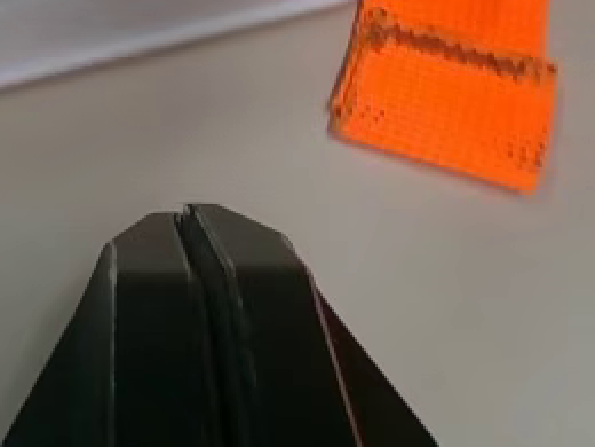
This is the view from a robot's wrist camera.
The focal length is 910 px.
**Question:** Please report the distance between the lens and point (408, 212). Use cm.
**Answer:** 11.0 cm

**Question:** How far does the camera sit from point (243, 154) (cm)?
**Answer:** 10.7 cm

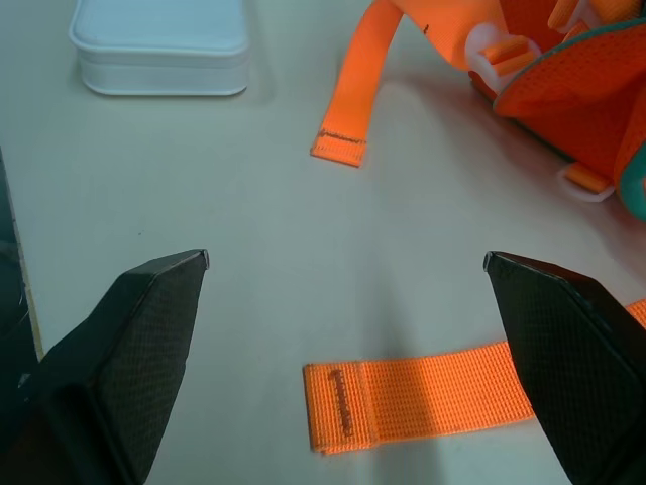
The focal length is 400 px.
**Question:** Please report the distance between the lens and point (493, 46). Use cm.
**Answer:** 19.2 cm

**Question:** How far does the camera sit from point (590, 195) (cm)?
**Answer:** 20.5 cm

